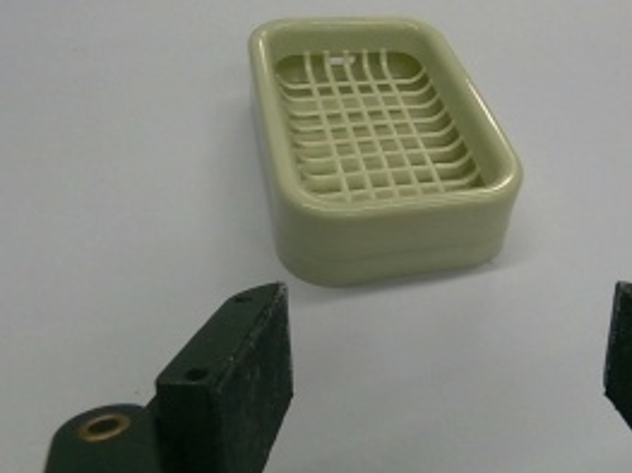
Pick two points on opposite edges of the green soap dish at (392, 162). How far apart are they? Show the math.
Actual size ≈ 8.6 cm
Edge pixels: (266, 160), (496, 125)
Size in pixels = √((496 - 266)² + (160 - 125)²) = 233 px
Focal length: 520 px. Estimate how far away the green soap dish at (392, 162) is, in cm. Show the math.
Depth = focal length · actual size / size in pixels = 520 · 8.6 / 233 = 19.2 cm
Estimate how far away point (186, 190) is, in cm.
20.2
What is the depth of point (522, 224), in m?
0.211
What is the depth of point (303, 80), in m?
0.232
